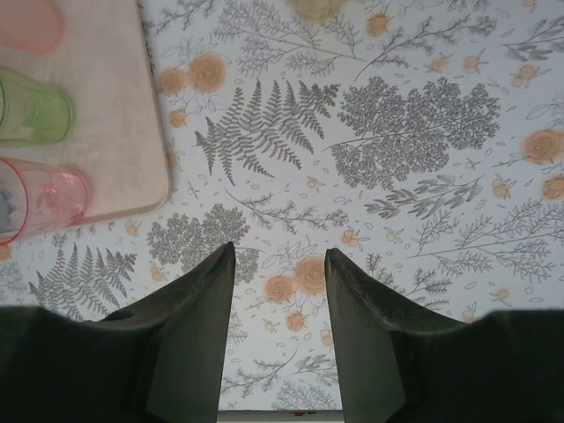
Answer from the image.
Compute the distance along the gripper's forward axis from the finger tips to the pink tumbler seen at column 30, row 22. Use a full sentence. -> Along where the gripper points, the separation between its tips and the pink tumbler seen at column 30, row 22 is 28.8 cm.
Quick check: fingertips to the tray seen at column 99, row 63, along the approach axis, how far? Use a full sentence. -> The forward offset of the tray seen at column 99, row 63 from the gripper's fingertips along the tool axis is 28.6 cm.
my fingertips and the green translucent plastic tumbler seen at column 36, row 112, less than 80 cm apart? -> Yes
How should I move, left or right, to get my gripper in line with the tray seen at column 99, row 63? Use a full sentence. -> Compared with the jaws, the tray seen at column 99, row 63 is off to the left.
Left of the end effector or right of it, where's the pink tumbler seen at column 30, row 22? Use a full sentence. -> To reach the pink tumbler seen at column 30, row 22, the hand has to go left.
